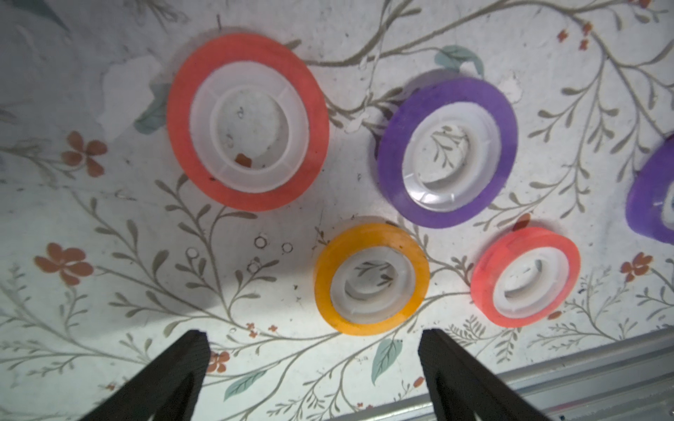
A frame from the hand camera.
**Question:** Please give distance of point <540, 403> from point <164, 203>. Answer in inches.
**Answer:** 10.3 in

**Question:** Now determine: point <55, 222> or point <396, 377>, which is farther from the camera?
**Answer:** point <396, 377>

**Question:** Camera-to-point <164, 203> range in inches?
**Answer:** 3.7 in

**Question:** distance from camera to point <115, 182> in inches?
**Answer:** 3.5 in

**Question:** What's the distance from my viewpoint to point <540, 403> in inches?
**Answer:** 6.5 in

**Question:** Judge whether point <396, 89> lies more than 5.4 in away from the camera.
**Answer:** no

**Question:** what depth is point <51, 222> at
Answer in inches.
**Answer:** 3.6 in

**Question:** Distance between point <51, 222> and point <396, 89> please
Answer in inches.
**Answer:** 5.5 in

